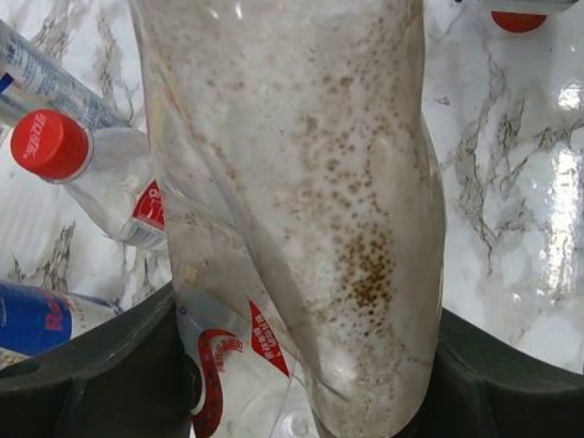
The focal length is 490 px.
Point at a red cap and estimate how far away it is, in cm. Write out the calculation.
Position in the image: (48, 141)
Opposite edges: (35, 173), (64, 115)
Size in pixels = √((64 − 35)² + (173 − 115)²) = 65 px
Real size ≈ 2.9 cm
Depth = focal length × real size ÷ size in pixels = 490 × 2.9 ÷ 65 = 21.9 cm
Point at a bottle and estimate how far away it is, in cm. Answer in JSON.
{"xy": [104, 166], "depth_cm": 23.9}
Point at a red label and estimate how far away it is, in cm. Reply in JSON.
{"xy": [147, 212], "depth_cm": 26.9}
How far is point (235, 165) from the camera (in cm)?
6.3
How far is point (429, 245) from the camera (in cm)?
7.0
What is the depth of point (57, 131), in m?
0.21
